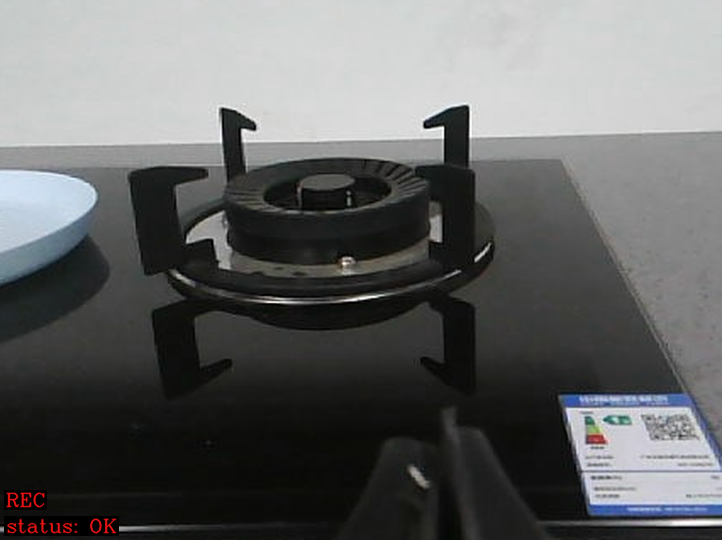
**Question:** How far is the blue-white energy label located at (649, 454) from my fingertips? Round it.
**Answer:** 7 inches

